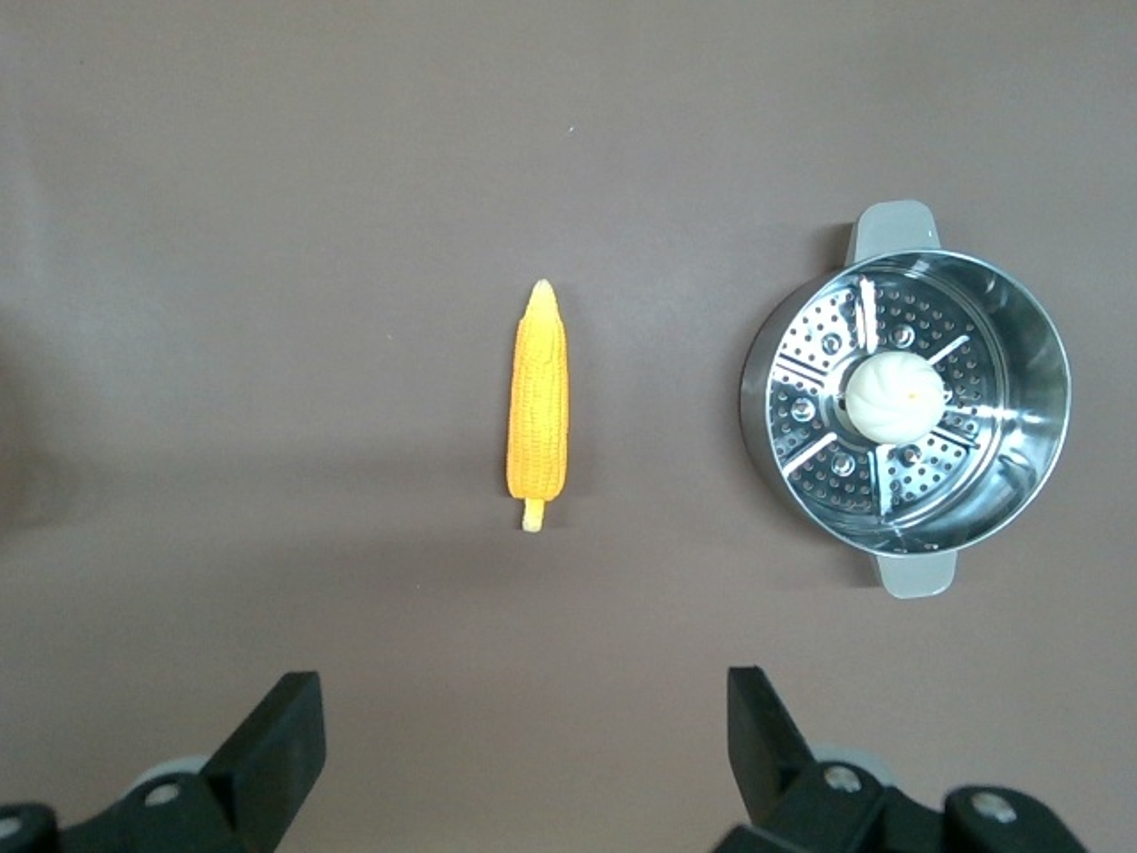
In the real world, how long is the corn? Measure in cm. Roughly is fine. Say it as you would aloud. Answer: twenty-one centimetres
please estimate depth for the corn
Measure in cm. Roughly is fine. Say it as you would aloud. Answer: fifty-four centimetres
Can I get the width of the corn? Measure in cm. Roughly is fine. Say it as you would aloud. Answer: five centimetres
